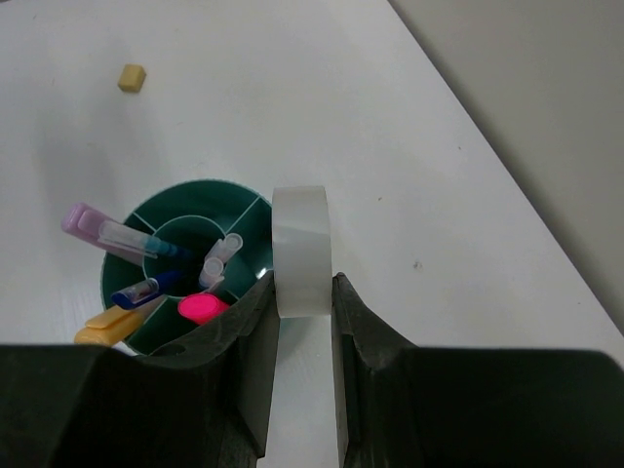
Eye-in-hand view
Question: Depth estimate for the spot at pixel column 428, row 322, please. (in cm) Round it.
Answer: Maybe 36 centimeters.

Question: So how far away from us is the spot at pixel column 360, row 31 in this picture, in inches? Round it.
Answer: Its depth is about 20 inches.

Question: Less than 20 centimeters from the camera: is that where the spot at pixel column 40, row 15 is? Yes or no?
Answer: No

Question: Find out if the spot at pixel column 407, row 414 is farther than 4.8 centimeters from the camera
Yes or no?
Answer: No

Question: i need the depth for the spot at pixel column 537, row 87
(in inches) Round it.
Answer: It's 14 inches away.

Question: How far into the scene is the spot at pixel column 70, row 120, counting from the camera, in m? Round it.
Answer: Around 0.46 meters.

